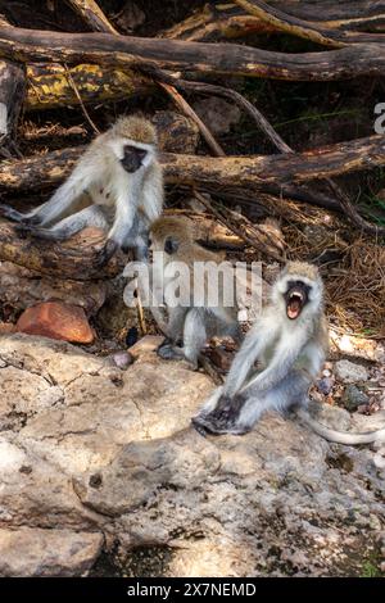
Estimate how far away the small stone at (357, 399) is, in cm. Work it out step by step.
Opposite edges: (353, 384), (353, 411)
Real size ~ 19.5 cm
Apparent size = 411 - 384 = 27 px
Focal length ~ 790 px
Distance from the camera = focal length * real size / apparent size = 790 * 19.5 / 27 = 570.6 cm
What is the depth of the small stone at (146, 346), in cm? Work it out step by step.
Opposite edges: (134, 358), (161, 335)
Real size ~ 24.4 cm
Apparent size = sqrt((161 - 134)**2 + (358 - 335)**2) = 35 px
Distance from the camera = focal length * real size / apparent size = 790 * 24.4 / 35 = 550.7 cm
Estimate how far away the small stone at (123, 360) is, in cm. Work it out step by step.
Opposite edges: (112, 359), (133, 359)
Real size ~ 14.1 cm
Apparent size = 133 - 112 = 21 px
Distance from the camera = focal length * real size / apparent size = 790 * 14.1 / 21 = 530.4 cm
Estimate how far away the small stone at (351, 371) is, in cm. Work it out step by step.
Opposite edges: (333, 367), (367, 379)
Real size ~ 27.0 cm
Apparent size = sqrt((367 - 333)**2 + (379 - 367)**2) = 36 px
Distance from the camera = focal length * real size / apparent size = 790 * 27.0 / 36 = 592.5 cm
